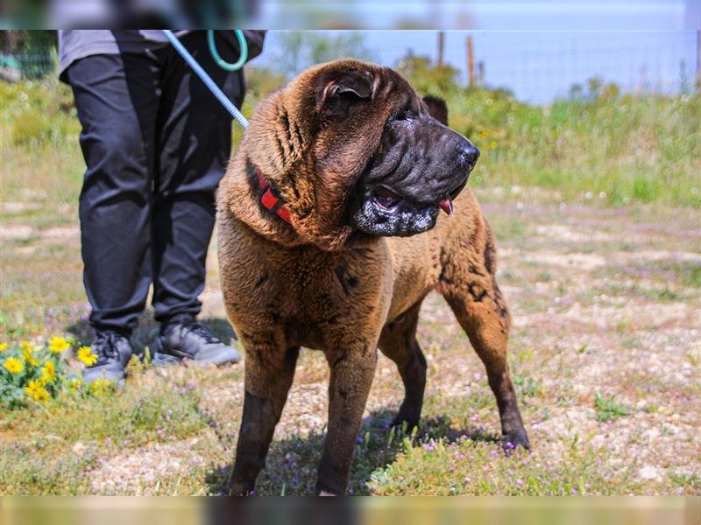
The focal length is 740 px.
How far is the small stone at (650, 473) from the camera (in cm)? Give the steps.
Edges: (638, 472), (660, 472)
Actual span ≈ 9.0 cm
Span in pixels = 660 − 638 = 22 px
Depth = focal length × actual span / span in pixels = 740 × 9.0 / 22 = 302.7 cm
